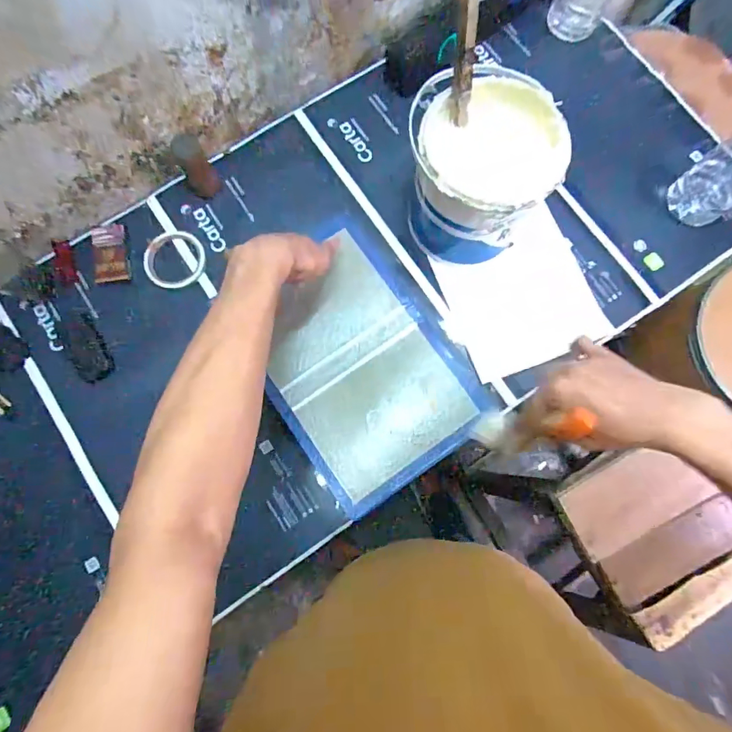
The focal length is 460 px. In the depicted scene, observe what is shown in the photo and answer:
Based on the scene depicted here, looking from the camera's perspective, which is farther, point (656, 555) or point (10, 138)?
point (656, 555)

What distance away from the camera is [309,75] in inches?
28.73

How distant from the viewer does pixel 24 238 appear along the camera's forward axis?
2.360 ft

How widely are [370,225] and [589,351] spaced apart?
452 mm

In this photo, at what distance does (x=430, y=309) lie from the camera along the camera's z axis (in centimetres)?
73.5

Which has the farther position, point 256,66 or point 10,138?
point 256,66

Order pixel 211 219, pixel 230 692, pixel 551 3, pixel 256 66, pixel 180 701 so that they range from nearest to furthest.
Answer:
pixel 180 701 < pixel 230 692 < pixel 256 66 < pixel 211 219 < pixel 551 3

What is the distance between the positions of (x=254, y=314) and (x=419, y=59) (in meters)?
0.72

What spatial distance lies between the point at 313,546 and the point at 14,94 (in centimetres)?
69.2

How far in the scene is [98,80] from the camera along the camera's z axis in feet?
1.89

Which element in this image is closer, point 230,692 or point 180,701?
point 180,701

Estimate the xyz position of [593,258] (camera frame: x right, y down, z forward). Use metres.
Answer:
(0.375, -0.177, 0.753)

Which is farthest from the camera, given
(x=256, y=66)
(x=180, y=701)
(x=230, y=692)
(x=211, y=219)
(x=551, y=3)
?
(x=551, y=3)

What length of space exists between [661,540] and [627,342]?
0.45 m

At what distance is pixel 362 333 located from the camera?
0.57 metres

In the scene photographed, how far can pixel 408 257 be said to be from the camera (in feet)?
2.49

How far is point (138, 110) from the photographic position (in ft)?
2.12

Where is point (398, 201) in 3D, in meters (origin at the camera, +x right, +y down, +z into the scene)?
(0.055, -0.279, 0.773)

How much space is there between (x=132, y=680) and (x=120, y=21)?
0.68 meters

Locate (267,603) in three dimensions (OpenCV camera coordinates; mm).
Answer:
(-136, 326, 627)

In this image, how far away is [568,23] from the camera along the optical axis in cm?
84.5

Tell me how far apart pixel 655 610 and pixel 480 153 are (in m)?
0.82

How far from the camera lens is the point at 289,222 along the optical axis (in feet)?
2.55
